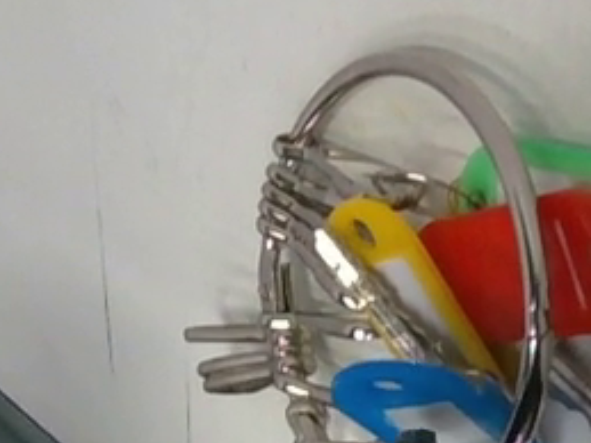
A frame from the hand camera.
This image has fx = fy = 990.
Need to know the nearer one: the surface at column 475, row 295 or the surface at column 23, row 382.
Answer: the surface at column 475, row 295
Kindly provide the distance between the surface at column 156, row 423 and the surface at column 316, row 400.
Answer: approximately 9.0 cm
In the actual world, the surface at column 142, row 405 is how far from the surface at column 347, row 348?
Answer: approximately 10.6 cm
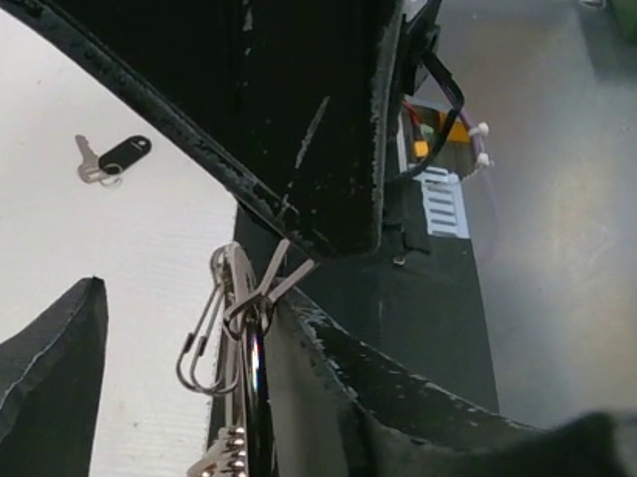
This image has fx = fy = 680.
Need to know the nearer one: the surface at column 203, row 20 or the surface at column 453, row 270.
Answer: the surface at column 203, row 20
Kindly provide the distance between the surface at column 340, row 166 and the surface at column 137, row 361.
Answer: approximately 31.7 cm
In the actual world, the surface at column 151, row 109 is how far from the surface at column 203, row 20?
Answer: approximately 1.6 cm
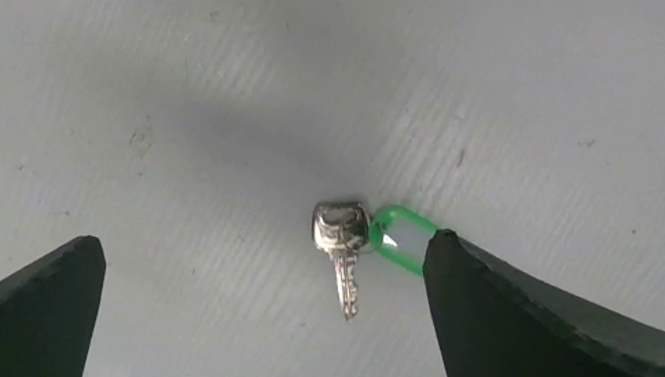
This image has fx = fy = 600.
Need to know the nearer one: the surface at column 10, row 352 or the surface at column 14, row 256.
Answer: the surface at column 10, row 352
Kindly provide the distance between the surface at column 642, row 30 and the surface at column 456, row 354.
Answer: approximately 17.7 cm
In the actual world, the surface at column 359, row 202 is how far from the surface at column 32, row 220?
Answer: approximately 14.2 cm
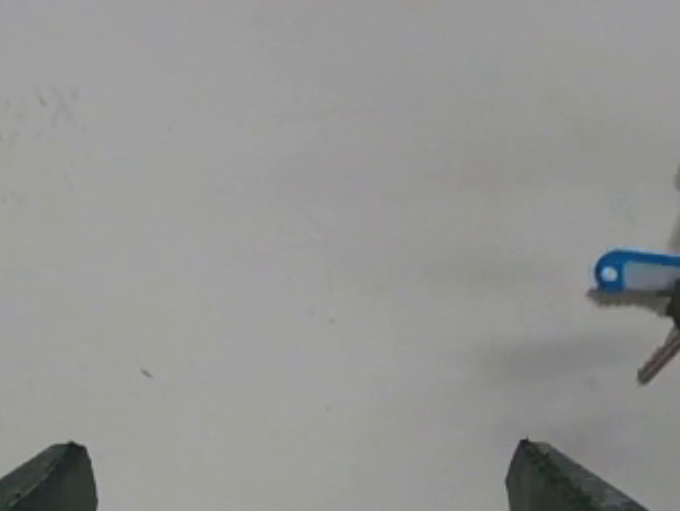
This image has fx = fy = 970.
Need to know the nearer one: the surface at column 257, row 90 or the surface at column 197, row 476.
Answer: the surface at column 197, row 476
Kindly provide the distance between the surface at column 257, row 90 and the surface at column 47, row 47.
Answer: approximately 13.3 cm
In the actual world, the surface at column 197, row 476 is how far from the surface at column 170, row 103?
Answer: approximately 25.3 cm
